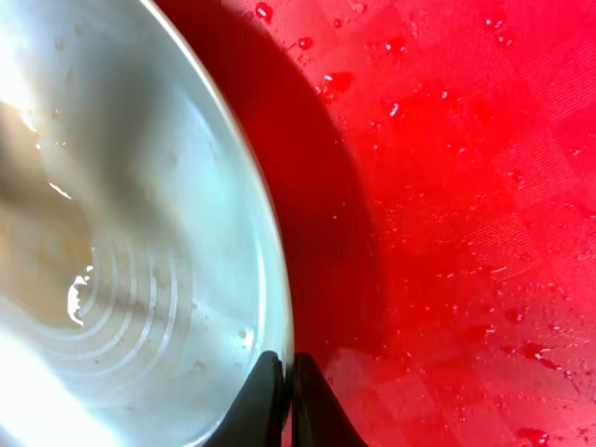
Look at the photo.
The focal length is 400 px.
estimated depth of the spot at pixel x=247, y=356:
10 centimeters
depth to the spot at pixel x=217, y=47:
9 centimeters
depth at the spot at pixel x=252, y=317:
10 centimeters
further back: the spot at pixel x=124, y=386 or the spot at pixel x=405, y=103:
the spot at pixel x=124, y=386
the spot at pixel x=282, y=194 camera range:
10 centimeters
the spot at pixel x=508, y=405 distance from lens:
9 centimeters
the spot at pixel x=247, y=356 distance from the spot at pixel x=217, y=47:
8 centimeters
